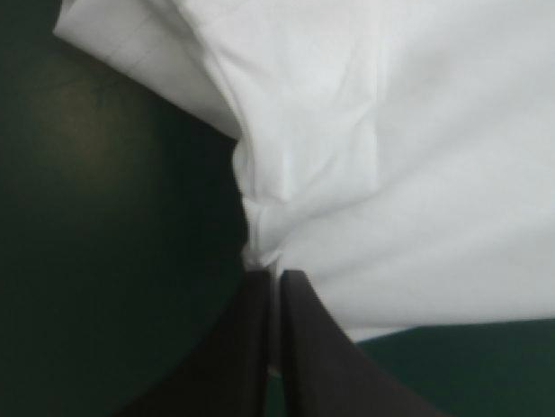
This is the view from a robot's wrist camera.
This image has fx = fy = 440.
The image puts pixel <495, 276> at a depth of 0.165 m.
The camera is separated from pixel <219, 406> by 0.063 m.
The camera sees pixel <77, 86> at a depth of 0.138 m.
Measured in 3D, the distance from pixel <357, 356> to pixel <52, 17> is 0.126 m.
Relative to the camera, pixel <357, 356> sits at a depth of 0.079 m.
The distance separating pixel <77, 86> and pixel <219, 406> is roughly 0.114 m.
